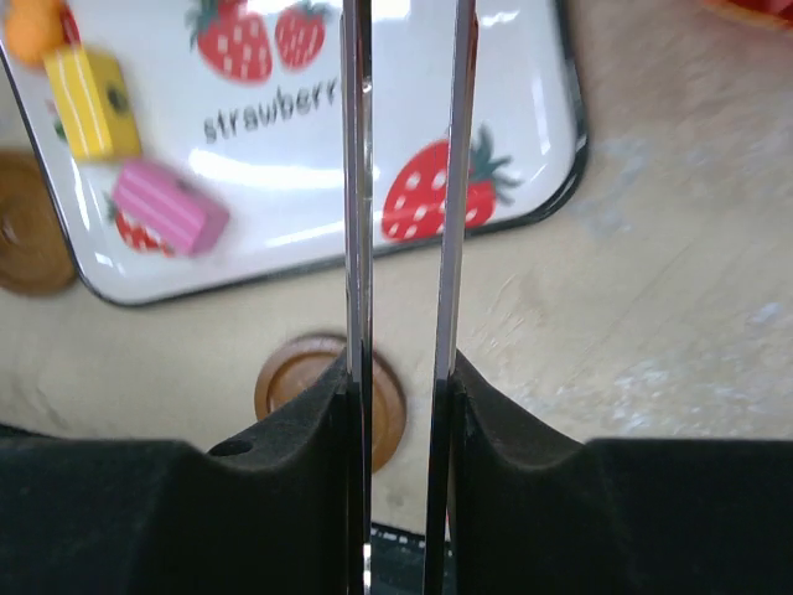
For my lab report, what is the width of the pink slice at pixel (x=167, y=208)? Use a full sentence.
A gripper closing on the pink slice at pixel (x=167, y=208) needs an opening of about 0.041 m.
